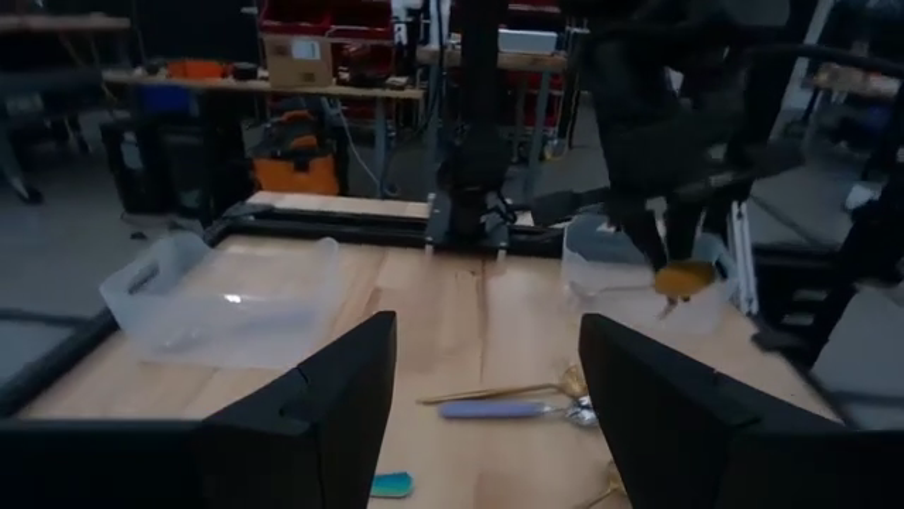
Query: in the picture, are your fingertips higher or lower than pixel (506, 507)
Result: higher
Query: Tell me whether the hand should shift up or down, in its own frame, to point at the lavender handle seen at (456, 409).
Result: down
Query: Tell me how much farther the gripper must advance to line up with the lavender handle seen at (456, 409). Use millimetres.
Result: approx. 242 mm
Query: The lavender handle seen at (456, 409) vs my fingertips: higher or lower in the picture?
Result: lower
